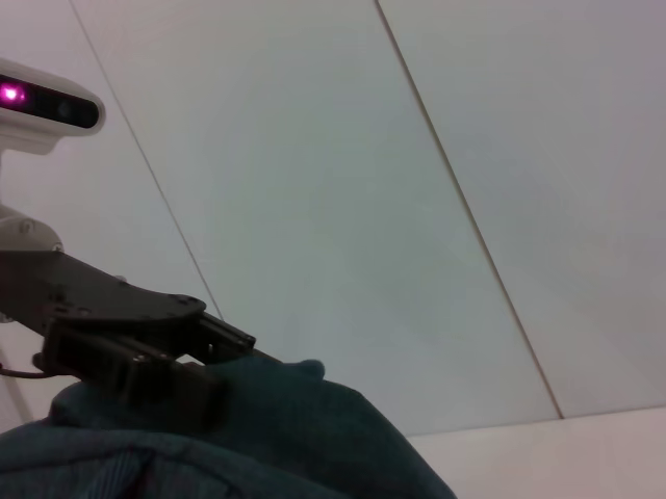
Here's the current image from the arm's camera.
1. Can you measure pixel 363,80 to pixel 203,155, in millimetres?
239
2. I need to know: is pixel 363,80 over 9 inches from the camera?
yes
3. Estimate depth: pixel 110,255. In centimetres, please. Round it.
90
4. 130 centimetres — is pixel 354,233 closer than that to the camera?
yes
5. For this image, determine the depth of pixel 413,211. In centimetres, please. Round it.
57
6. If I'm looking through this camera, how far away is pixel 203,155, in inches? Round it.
28
